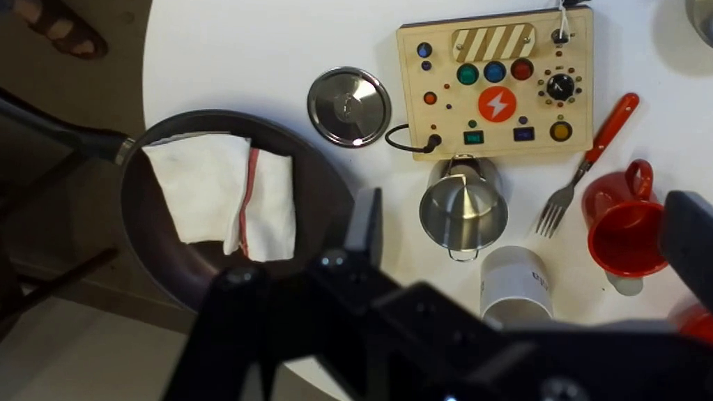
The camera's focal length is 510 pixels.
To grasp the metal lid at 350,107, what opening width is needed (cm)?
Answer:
Around 9.9 cm across.
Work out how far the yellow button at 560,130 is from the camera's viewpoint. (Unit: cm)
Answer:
Approximately 52.9 cm.
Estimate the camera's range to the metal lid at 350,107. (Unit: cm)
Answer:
Roughly 59.3 cm from the viewpoint.
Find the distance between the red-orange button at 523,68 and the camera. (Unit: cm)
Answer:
That's 51.0 cm.
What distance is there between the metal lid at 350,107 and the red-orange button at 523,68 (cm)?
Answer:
Estimated: 20.5 cm.
